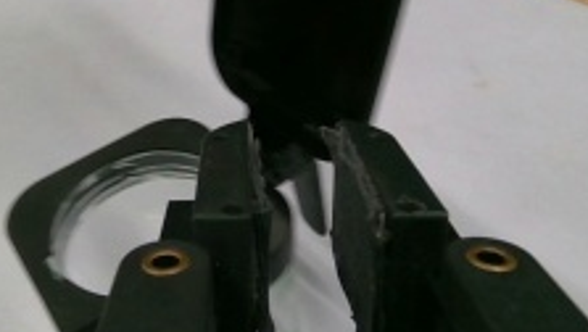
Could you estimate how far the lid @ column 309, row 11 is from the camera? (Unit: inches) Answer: About 6.0 in from the camera.
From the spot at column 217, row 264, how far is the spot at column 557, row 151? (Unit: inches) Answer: About 10.5 in, straight-line.
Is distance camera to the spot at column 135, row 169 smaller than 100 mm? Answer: no
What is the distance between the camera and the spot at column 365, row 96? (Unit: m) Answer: Close to 0.149 m.
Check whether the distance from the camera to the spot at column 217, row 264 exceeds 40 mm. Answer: yes
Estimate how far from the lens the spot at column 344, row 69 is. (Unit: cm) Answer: Depth: 14.8 cm.
